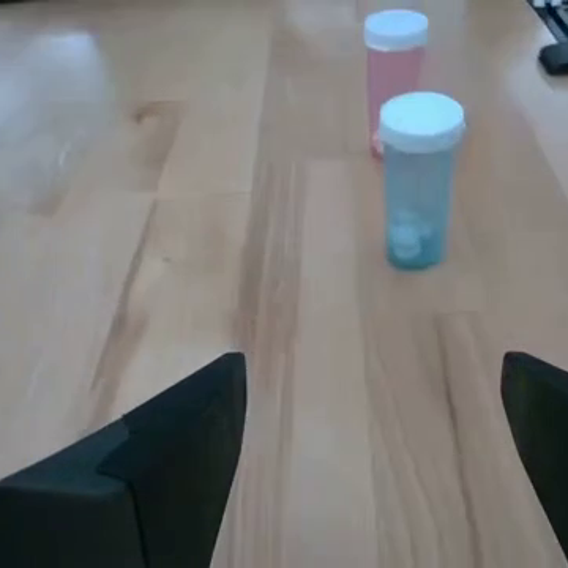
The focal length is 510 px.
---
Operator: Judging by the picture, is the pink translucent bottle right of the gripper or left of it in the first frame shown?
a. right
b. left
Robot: a
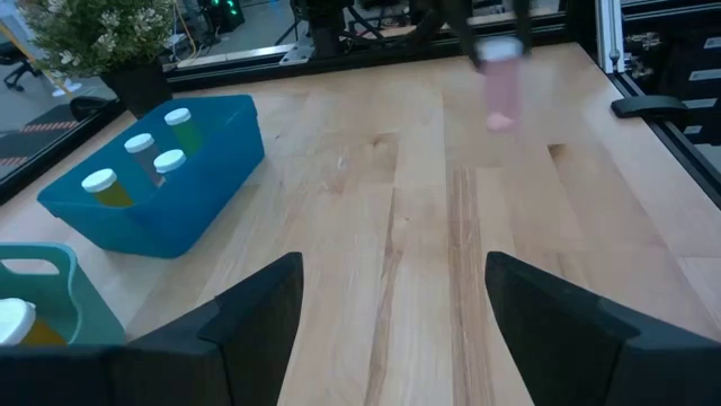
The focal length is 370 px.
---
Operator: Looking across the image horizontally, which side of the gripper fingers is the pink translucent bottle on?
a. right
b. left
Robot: a
